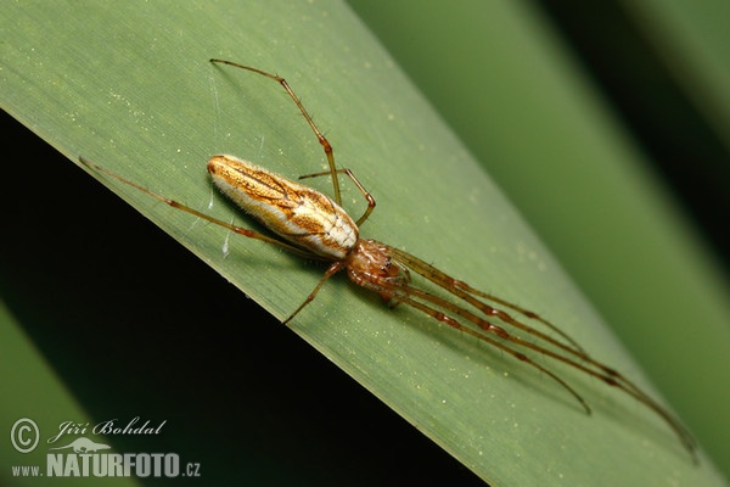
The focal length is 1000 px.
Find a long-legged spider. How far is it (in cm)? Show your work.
Position in the image: (387, 263)
Opposite edges: (80, 161), (694, 443)
Apparent size = √((694 - 80)² + (443 - 161)²) = 676 px
Actual size ≈ 2.9 cm
Depth = focal length × actual size / apparent size = 1000 × 2.9 / 676 = 4.3 cm
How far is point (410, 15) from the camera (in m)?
0.050
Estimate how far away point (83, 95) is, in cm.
3.6
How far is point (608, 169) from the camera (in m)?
0.053
